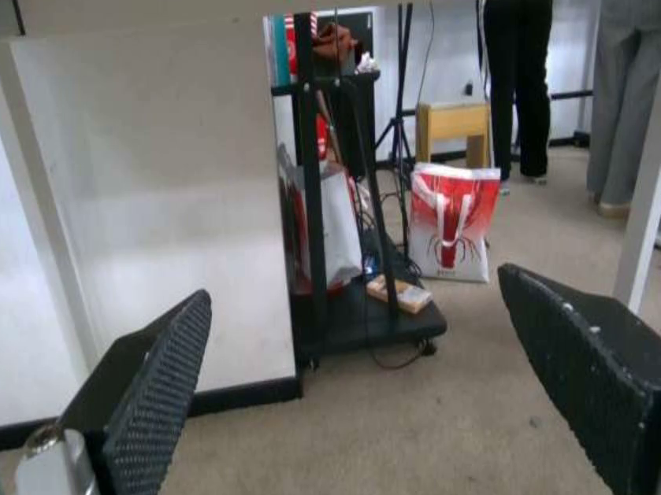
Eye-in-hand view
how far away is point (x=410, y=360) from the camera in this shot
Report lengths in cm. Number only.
107.3
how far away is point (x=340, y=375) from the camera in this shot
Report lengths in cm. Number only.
104.1
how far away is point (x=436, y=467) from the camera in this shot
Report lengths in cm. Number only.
78.3
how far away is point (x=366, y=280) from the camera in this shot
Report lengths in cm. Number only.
127.6
